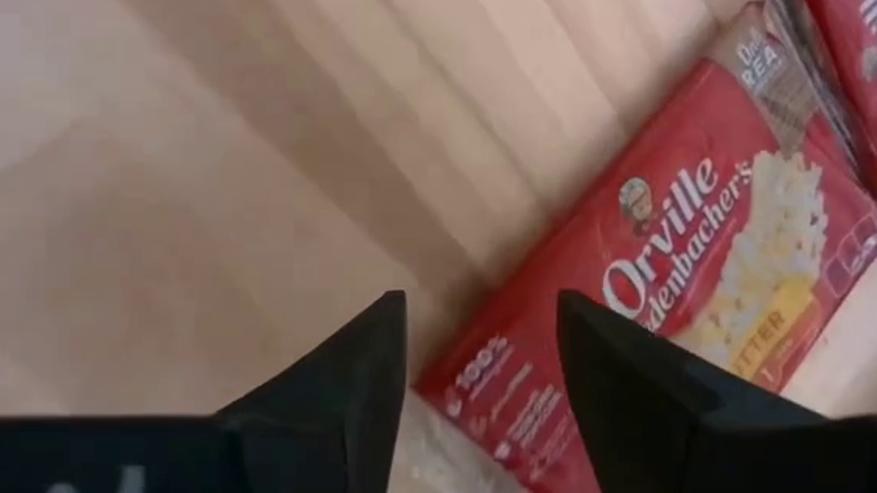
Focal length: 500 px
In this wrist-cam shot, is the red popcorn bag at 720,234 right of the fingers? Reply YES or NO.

YES

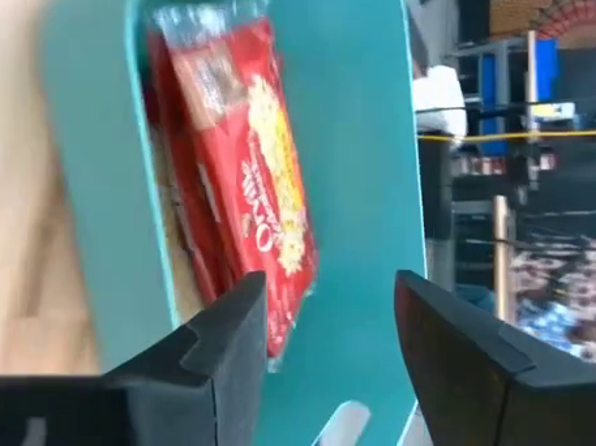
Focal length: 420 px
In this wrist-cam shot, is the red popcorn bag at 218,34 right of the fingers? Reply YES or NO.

NO

